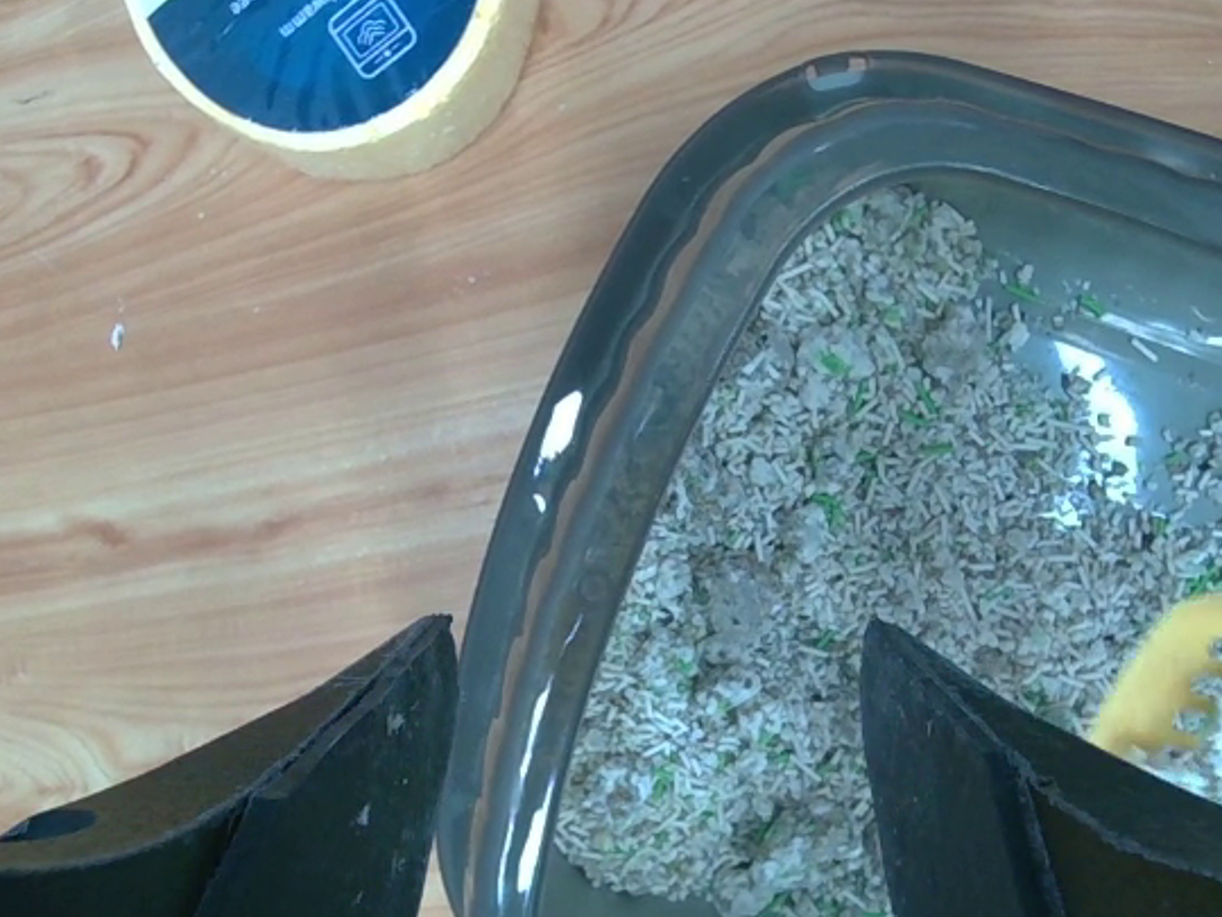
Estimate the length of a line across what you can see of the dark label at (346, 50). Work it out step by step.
Actual size: about 7.6 cm
Endpoints: (166, 50), (451, 50)
Size in the image = 451 - 166 = 285 px
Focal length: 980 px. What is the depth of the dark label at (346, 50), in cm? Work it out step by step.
Depth = focal length * actual size / size in the image = 980 * 7.6 / 285 = 26.1 cm
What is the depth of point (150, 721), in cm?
32.1
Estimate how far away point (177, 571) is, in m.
0.314
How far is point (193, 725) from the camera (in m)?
0.320
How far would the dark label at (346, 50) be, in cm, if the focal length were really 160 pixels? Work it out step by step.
Depth = focal length * actual size / size in the image = 160 * 7.6 / 285 = 4.3 cm
